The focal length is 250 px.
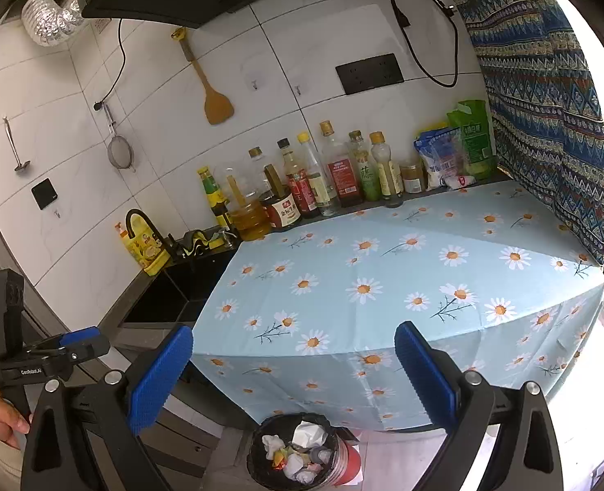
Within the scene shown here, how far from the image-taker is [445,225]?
50.0 centimetres

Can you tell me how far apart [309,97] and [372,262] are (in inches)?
19.09

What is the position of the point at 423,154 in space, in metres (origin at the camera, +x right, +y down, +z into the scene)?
(0.338, -0.255, 0.611)

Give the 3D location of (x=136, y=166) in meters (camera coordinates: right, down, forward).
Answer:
(-0.670, -0.333, 0.830)

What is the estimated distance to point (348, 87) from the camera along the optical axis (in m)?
0.587

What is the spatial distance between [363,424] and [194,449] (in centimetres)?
91.4

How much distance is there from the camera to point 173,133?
2.416ft

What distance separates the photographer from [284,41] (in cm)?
53.2

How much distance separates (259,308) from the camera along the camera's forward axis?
50.8cm

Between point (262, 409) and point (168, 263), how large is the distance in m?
0.678

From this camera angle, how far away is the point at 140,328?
616 millimetres

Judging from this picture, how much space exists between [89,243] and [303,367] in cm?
86.7

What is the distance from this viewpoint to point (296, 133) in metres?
0.693

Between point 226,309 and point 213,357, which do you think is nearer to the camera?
point 213,357

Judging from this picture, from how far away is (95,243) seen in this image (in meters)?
0.709

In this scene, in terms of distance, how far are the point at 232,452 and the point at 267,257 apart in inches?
42.13

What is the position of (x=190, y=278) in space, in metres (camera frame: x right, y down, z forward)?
(-0.440, 0.128, 0.920)

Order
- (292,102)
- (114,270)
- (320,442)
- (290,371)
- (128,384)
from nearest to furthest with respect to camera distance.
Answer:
1. (128,384)
2. (290,371)
3. (320,442)
4. (292,102)
5. (114,270)

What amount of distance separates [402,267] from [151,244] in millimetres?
923

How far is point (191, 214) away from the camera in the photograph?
36.42 inches

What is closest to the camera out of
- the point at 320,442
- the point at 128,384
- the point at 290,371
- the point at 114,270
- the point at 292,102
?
the point at 128,384
